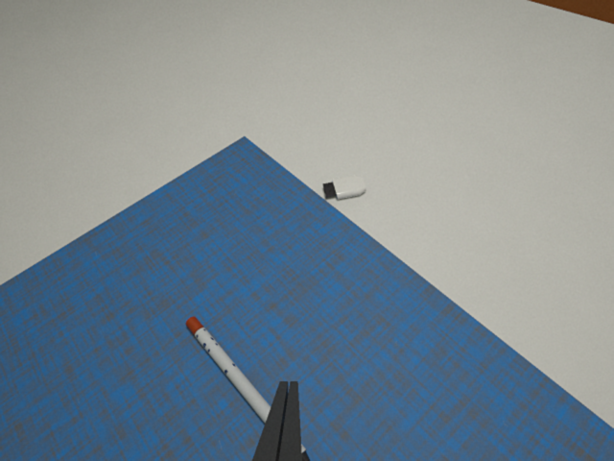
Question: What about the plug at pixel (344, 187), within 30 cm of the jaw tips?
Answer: Yep

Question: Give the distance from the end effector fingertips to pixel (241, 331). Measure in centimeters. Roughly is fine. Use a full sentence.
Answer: The straight-line distance between the gripper tips and pixel (241, 331) is 13 cm.

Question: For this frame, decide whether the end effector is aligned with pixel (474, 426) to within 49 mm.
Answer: Nope

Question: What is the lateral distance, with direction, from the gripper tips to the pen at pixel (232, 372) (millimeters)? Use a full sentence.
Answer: The side offset from the fingertips to the pen at pixel (232, 372) works out to 42 mm left.

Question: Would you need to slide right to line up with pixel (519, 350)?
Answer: Yep

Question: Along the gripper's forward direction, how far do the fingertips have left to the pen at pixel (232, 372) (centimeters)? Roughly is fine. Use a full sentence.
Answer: The pen at pixel (232, 372) lies ahead of the gripper tips, along the gripper axis, by 10 cm.

